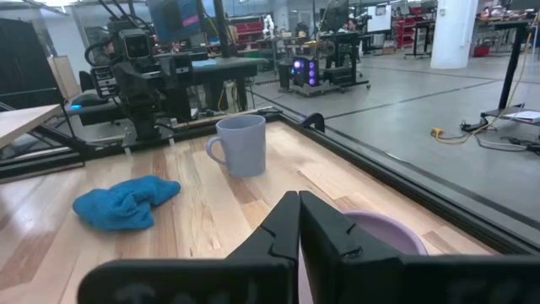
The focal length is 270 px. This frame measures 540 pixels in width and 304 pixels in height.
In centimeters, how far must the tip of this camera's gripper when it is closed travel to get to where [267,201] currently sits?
32.4

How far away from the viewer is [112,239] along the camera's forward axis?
37.7 centimetres

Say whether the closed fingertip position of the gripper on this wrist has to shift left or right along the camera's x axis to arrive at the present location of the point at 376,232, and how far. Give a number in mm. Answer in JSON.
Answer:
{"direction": "right", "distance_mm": 67}

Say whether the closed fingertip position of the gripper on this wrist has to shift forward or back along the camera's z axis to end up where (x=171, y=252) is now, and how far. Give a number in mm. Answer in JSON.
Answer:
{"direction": "forward", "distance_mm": 235}

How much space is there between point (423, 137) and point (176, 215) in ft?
9.732

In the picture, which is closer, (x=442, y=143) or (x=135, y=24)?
(x=135, y=24)

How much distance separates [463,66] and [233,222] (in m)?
6.499

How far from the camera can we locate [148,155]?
2.163 feet

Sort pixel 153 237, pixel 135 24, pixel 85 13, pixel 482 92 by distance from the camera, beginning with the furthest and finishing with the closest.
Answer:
pixel 85 13 → pixel 482 92 → pixel 135 24 → pixel 153 237

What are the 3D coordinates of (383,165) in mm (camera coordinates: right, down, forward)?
(191, 22, 464)

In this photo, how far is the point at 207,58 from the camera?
4.748ft

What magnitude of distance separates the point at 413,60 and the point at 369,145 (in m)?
4.797

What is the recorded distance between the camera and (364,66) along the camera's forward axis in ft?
19.383

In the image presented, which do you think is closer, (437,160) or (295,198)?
(295,198)

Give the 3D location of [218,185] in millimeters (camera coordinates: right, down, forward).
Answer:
(-93, 58, 492)

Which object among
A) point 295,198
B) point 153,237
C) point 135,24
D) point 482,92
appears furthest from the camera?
point 482,92

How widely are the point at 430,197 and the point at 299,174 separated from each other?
212 mm

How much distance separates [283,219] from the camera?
7.8cm

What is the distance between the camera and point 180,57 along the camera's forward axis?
560mm

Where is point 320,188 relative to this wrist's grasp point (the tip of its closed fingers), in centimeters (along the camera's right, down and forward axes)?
(7.0, 3.9, 33.8)

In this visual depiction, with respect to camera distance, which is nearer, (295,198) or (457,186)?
(295,198)

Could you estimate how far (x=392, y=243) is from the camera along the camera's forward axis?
0.627 ft

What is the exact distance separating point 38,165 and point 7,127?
25.8 cm

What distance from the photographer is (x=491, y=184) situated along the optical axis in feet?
6.405

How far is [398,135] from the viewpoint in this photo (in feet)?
9.590

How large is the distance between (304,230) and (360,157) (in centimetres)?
44.4

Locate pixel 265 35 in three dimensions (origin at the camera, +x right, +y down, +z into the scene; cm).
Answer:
(-10.5, -225.5, 524.5)
